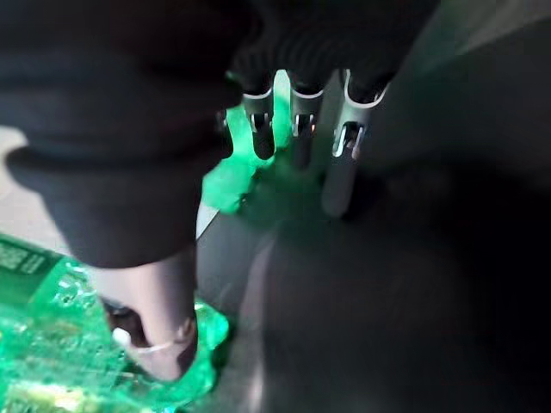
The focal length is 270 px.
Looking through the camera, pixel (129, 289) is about 6.9 cm away.
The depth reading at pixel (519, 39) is 10.7 cm.
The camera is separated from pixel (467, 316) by 7.8 cm.
